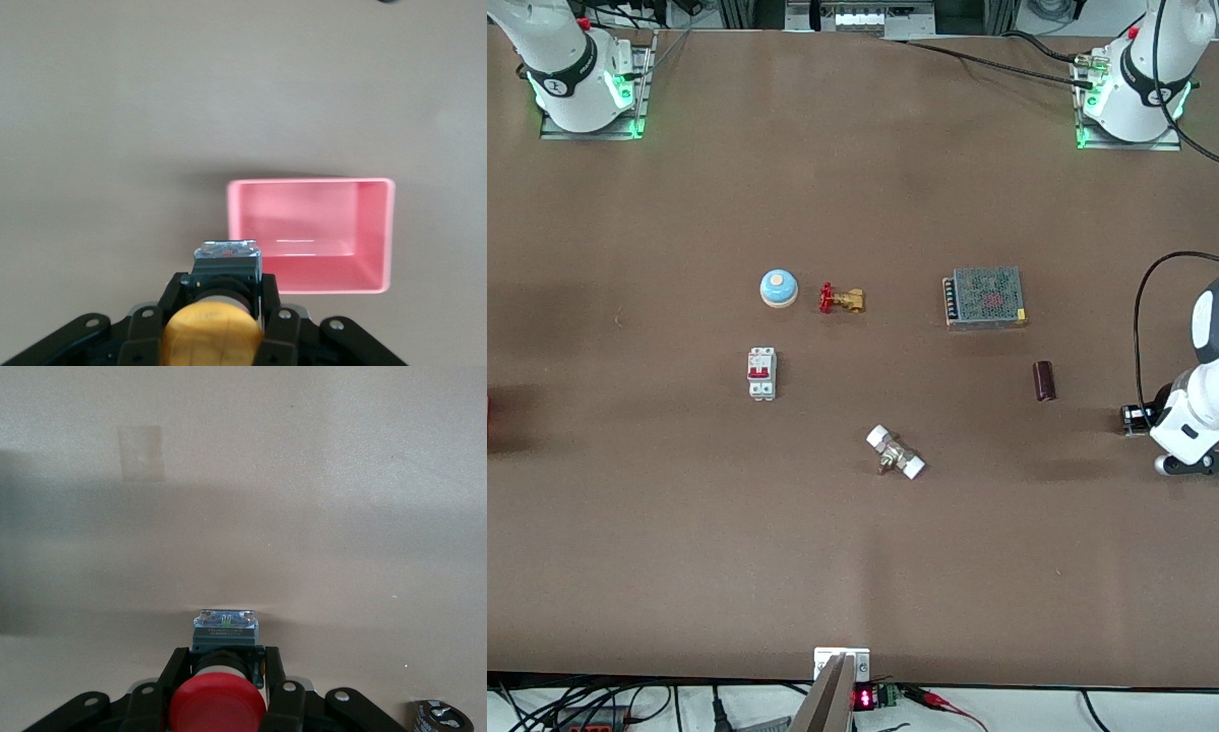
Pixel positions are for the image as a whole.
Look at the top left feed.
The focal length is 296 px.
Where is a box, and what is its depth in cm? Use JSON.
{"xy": [304, 278], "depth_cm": 30.4}
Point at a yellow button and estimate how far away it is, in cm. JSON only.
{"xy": [212, 334], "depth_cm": 10.8}
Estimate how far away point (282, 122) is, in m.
0.323
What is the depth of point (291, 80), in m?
0.317
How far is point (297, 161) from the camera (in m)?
0.328
